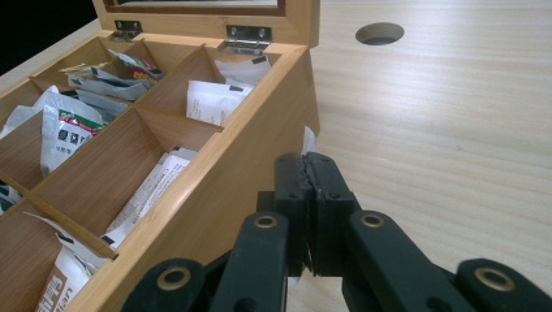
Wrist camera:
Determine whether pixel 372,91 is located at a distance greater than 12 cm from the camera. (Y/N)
Y

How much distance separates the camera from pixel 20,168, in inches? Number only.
7.3

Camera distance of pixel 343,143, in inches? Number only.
8.6

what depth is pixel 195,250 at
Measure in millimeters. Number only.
130

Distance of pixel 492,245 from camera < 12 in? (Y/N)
Y

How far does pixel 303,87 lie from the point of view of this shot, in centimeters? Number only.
18.4

